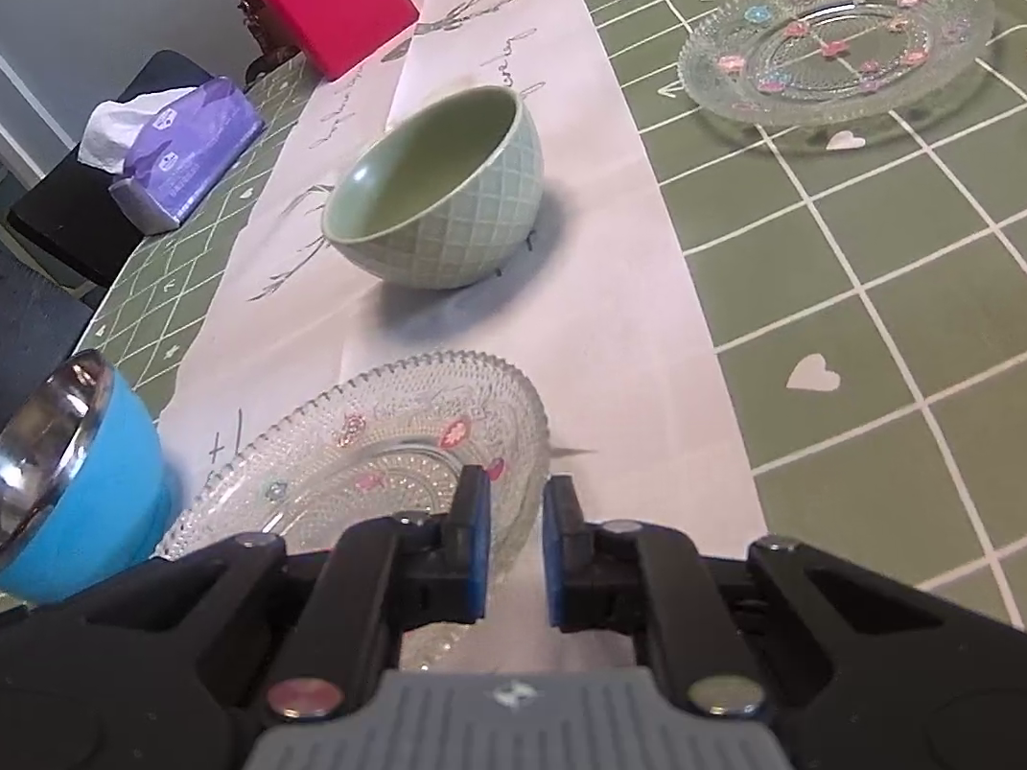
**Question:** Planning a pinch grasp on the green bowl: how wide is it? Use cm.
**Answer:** Around 8.7 centimeters.

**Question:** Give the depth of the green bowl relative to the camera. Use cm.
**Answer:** Around 26.3 centimeters.

